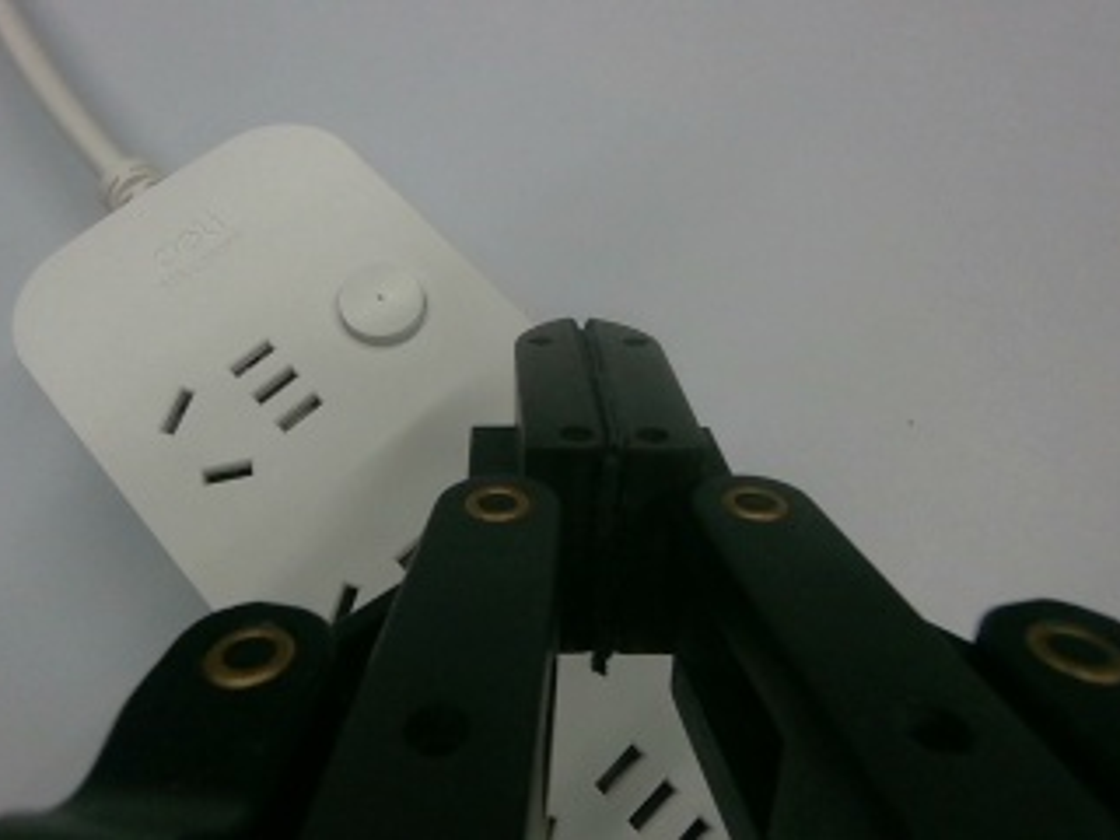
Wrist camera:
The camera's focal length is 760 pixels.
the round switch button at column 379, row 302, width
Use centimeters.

1.4

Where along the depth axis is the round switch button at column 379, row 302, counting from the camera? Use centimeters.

12.6

